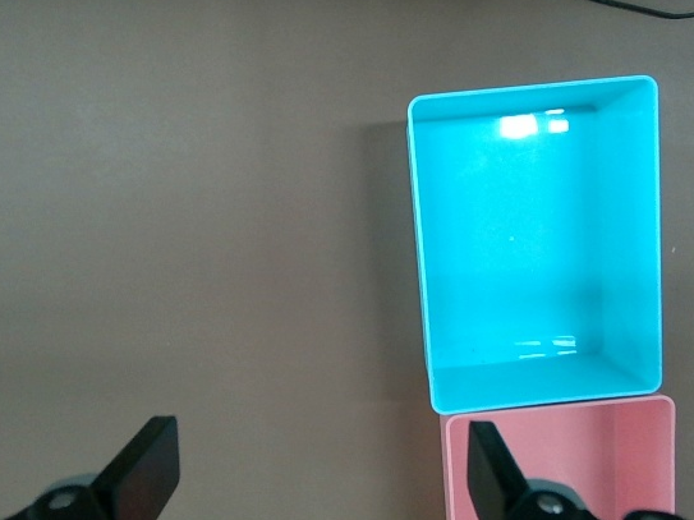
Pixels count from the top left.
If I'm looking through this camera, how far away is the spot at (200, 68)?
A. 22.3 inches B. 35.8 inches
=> A
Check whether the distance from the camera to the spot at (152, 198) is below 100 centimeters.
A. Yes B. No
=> A
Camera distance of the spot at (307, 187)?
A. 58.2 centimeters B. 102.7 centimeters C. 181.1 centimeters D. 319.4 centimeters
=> A
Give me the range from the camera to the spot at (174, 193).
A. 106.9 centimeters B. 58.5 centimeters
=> B
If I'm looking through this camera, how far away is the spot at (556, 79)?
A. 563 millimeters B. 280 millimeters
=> A
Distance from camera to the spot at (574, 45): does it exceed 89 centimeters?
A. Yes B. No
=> B
